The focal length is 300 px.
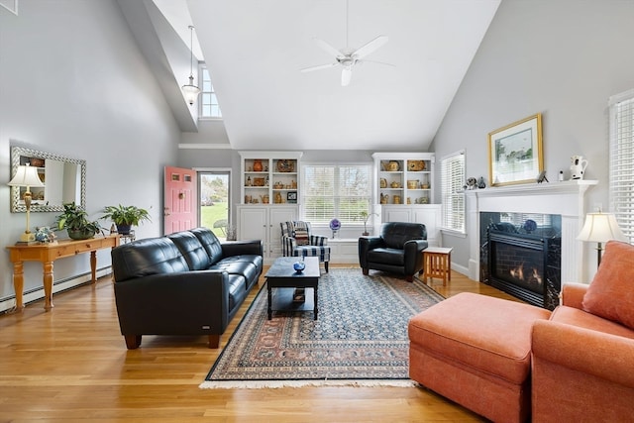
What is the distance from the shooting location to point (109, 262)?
517cm

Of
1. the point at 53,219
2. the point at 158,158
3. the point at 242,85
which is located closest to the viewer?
the point at 53,219

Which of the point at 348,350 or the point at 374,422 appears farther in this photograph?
the point at 348,350

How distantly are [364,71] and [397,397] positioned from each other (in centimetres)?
477

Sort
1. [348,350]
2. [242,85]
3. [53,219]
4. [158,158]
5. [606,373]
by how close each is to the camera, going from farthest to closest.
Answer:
[158,158] > [242,85] > [53,219] > [348,350] > [606,373]

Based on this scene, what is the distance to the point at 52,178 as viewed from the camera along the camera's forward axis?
3.99 m

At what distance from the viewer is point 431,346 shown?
1.90 m

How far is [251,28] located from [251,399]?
4785 millimetres

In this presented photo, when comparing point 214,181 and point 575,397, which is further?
point 214,181

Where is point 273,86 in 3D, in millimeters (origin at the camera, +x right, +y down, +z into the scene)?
(-784, -2271, 5391)

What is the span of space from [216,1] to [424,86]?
11.9ft

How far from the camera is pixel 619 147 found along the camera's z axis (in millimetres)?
2617

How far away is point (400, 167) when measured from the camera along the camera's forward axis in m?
6.72

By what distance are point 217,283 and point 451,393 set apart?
6.11ft

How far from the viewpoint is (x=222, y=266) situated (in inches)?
145

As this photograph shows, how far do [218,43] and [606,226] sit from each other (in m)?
5.30

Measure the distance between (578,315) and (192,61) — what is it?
25.2 feet

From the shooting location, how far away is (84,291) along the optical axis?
4.20 m

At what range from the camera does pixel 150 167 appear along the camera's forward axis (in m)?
6.21

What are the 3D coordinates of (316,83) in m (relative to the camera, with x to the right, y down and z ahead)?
(-0.01, -2.29, 5.31)

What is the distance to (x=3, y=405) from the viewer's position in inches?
73.2

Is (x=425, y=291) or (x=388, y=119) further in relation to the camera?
(x=388, y=119)

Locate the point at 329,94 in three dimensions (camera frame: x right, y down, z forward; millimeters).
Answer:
(231, -2181, 5527)
